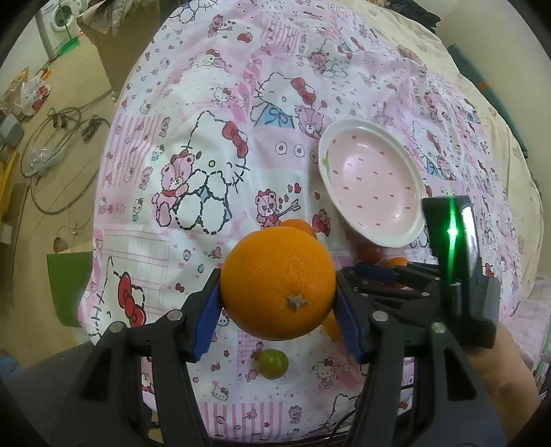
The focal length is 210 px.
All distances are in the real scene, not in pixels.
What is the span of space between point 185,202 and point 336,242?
0.565 feet

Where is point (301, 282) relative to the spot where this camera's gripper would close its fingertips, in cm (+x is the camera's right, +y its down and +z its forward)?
(1.1, -0.8, -4.2)

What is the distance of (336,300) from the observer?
97mm

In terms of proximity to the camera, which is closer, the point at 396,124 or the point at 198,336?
the point at 198,336

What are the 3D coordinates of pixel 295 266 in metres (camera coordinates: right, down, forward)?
(0.008, 0.020, 0.091)

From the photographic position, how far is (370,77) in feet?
1.173

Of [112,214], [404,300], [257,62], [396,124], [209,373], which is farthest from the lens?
[396,124]

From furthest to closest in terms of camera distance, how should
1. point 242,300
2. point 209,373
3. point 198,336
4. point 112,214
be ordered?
point 112,214 → point 209,373 → point 242,300 → point 198,336

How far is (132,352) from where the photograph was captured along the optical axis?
0.056 m

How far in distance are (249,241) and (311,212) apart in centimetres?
14.9

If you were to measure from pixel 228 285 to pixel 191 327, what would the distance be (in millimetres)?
29

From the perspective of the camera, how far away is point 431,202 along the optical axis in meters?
0.109

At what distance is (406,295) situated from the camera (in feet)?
0.455

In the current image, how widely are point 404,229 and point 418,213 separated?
46 millimetres

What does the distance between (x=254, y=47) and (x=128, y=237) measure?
354 mm

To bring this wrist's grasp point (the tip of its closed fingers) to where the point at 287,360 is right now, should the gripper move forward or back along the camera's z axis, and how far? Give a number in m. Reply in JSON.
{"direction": "forward", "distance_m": 0.041}

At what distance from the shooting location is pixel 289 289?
8.7cm

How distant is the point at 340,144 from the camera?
0.283 meters

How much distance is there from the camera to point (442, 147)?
1.182ft

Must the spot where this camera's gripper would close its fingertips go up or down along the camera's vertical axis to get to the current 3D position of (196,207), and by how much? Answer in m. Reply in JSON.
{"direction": "up", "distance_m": 0.047}

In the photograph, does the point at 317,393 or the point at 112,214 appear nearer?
the point at 317,393

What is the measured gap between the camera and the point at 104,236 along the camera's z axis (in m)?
0.194

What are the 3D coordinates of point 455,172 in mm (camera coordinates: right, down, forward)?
(392, -106, 334)

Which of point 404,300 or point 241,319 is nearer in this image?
point 241,319

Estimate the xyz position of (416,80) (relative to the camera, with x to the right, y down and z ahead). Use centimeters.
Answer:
(38.0, -38.4, 38.8)

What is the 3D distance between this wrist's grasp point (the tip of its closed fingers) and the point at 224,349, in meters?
0.104

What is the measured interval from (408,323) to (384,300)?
3.3 cm
